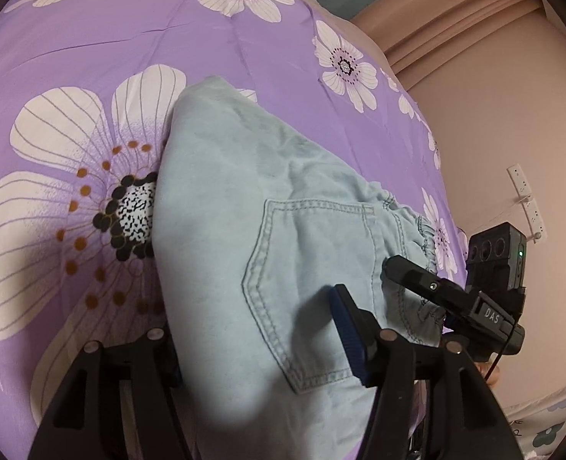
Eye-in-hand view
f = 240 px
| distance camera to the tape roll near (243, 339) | Can't see any tape roll |
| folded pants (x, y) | (261, 224) |
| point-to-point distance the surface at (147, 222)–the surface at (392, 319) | 17.3 cm |
